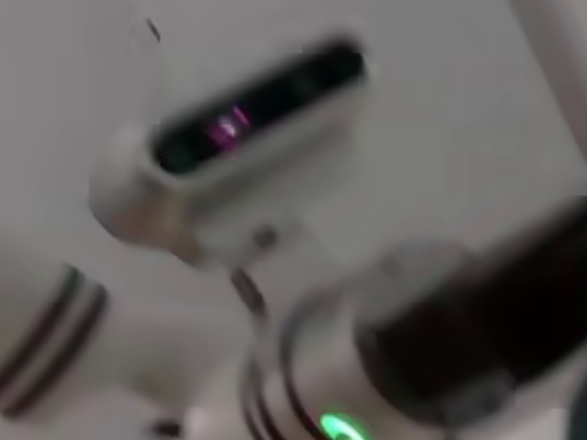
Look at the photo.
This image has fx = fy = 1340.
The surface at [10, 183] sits 131 cm from the camera.
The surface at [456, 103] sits 129 cm from the camera.
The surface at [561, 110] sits 130 cm from the camera.
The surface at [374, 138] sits 130 cm from the camera.
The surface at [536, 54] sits 130 cm from the camera.
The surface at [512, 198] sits 130 cm from the camera.
